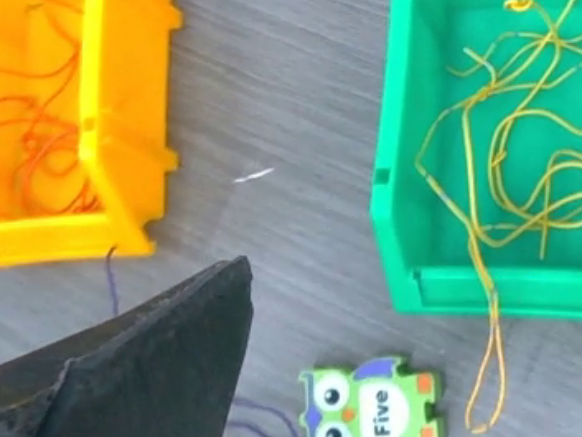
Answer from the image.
Prompt: Compute the depth of the spot at (558,310) in camera coordinates. (in centimetres)
Response: 30.8 cm

Prompt: i need the depth for the spot at (347,169)
(in centimetres)
Response: 39.8 cm

Prompt: Which of the spot at (511,276) or the spot at (140,210) is the shorter distance from the camera?
Response: the spot at (511,276)

Prompt: how much farther is the spot at (221,254) compared to the spot at (559,103)
(in centimetres)
Response: 6.2 cm

Prompt: Estimate the camera's range to the spot at (441,343). (in centimetres)
Response: 36.1 cm

Prompt: Estimate the real-world distance between the spot at (559,103) and the spot at (140,210). (in centimetres)
Response: 22.9 cm

